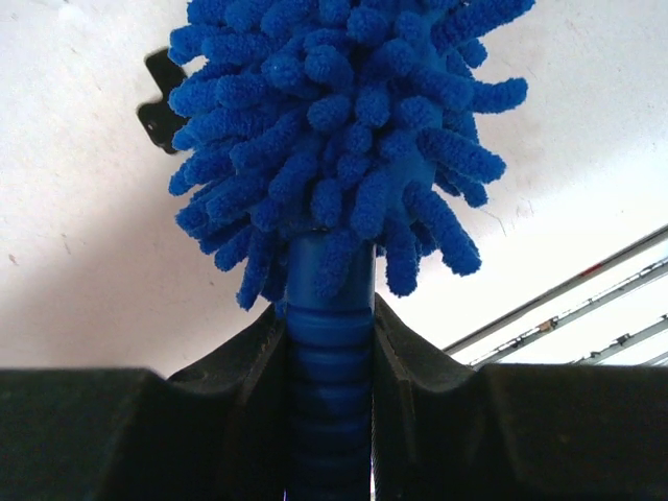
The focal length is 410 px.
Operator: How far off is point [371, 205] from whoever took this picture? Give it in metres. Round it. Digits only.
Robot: 0.10
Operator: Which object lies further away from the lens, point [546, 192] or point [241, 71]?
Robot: point [546, 192]
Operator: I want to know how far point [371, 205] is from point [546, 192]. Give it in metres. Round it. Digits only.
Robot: 0.20
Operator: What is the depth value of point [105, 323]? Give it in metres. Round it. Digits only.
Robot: 0.33
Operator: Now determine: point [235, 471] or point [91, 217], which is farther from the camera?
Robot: point [91, 217]
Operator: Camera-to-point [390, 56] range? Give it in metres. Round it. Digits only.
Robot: 0.09
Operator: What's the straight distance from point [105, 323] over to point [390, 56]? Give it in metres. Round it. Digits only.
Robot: 0.32
